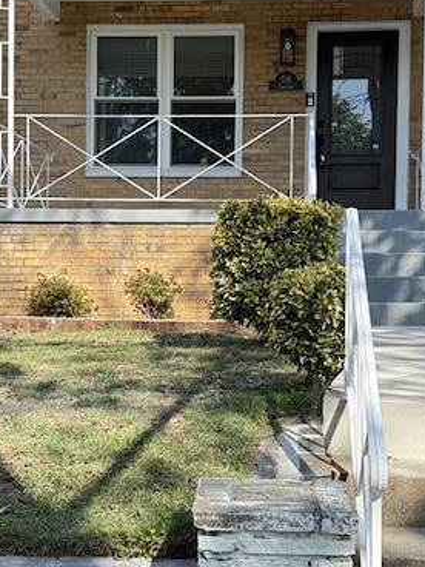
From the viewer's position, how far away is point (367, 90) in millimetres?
9772

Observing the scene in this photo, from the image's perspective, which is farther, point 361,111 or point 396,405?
point 361,111

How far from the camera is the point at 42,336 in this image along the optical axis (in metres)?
6.19

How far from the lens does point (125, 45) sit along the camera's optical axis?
993cm

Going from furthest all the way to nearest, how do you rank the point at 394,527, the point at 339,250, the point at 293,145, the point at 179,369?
the point at 293,145
the point at 339,250
the point at 179,369
the point at 394,527

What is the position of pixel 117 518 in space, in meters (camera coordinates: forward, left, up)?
(2.60, 0.30, -0.74)

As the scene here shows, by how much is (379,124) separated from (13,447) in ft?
24.5

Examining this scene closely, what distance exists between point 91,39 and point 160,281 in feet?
12.9

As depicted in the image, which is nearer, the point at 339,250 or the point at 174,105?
the point at 339,250

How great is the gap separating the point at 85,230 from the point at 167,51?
3.23 meters

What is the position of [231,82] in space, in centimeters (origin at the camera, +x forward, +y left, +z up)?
(984, -23, 237)

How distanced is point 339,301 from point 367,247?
335cm

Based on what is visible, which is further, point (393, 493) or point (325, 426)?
point (325, 426)

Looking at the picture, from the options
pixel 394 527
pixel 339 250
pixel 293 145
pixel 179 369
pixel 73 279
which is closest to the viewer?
pixel 394 527

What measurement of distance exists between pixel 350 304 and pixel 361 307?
0.36 m

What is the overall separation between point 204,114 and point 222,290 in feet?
14.6

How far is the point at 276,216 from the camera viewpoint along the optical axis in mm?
5888

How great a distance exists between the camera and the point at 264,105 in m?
9.65

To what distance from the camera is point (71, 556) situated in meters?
2.41

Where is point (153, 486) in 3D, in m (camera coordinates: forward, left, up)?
(2.92, 0.21, -0.71)

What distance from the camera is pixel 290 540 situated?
200cm

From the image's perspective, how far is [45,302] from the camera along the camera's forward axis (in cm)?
718

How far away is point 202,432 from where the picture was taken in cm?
354
